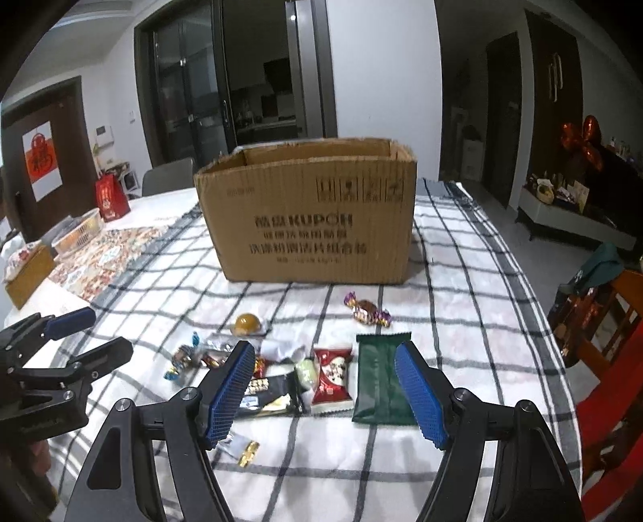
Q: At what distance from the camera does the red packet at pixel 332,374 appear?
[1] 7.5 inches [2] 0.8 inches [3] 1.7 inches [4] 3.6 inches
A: [1]
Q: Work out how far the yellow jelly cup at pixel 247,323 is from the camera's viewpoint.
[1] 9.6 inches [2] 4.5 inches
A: [1]
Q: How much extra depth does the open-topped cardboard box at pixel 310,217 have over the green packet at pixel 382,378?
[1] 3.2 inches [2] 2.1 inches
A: [2]
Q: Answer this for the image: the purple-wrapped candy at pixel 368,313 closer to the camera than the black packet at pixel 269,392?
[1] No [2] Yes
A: [1]
